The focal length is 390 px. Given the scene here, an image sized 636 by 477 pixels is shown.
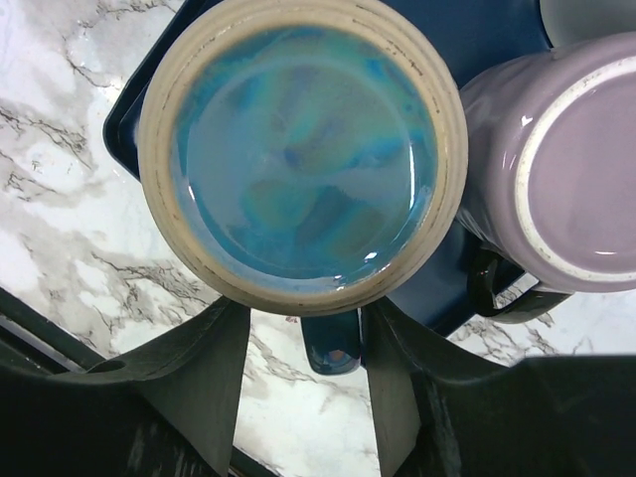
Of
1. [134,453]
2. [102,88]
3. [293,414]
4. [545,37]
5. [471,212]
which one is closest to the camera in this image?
[134,453]

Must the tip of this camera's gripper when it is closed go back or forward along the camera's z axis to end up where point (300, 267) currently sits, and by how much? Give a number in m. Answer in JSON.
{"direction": "back", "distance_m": 0.040}

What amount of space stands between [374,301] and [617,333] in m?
0.198

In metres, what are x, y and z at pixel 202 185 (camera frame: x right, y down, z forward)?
(-0.032, -0.015, 0.104)

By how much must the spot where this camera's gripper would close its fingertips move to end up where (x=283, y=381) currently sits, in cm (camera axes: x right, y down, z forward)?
(-1.8, 7.2, 10.6)

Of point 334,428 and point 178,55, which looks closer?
point 178,55

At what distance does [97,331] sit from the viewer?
25.2 centimetres

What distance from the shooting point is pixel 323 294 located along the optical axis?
107mm

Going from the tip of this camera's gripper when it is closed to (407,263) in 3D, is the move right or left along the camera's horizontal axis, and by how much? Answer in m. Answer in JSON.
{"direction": "right", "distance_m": 0.030}

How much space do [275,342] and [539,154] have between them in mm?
183

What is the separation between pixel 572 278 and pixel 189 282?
0.197m

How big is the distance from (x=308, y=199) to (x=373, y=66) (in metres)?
0.037

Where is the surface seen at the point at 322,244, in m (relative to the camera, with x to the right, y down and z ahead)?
(0.000, 0.001, 0.107)

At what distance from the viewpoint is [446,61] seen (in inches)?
7.45

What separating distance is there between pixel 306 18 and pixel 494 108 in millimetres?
76

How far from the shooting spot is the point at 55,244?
23.5 cm

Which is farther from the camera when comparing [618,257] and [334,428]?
[334,428]

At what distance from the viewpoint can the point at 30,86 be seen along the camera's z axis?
0.677 ft

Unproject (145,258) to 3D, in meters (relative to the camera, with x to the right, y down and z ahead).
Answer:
(-0.105, 0.011, 0.233)

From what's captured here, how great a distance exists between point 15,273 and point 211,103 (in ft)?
0.739

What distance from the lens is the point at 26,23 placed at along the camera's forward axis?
19.7cm

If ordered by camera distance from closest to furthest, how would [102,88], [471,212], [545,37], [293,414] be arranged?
1. [471,212]
2. [545,37]
3. [102,88]
4. [293,414]

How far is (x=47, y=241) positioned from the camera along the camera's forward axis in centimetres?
23.5

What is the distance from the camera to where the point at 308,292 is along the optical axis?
0.353 feet

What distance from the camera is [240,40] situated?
9.3cm

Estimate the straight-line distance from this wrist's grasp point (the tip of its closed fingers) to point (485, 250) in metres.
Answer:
0.107
